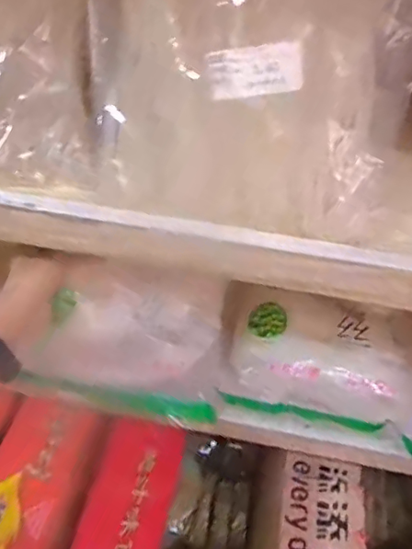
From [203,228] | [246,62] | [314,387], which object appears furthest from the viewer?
[314,387]

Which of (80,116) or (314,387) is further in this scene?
(314,387)

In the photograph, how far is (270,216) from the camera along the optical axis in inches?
15.01

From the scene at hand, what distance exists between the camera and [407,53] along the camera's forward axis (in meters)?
0.325

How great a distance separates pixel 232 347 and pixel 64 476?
10.65 inches

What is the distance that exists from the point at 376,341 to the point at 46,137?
40.2 cm

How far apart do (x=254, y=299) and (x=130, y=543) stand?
1.014 ft

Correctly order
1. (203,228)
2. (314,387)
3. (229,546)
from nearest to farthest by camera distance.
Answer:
(203,228), (314,387), (229,546)

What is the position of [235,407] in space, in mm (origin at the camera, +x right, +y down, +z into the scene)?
(32, 142, 577)

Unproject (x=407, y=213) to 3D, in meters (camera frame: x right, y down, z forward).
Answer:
(0.159, -0.048, 0.421)

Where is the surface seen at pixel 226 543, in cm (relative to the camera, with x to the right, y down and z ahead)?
(2.8, 37.2, 75.5)

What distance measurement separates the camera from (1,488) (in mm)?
644

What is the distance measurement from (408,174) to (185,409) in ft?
1.025

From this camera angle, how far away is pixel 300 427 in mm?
567

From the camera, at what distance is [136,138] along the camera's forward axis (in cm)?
37.9

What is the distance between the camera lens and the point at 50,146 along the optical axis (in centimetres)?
41.1

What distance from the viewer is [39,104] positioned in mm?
396

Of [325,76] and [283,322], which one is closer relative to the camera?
[325,76]

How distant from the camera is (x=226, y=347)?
0.613 meters

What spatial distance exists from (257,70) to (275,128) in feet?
0.140

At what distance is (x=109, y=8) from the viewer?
1.116ft

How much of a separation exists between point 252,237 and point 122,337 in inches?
7.54

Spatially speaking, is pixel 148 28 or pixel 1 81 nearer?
pixel 148 28
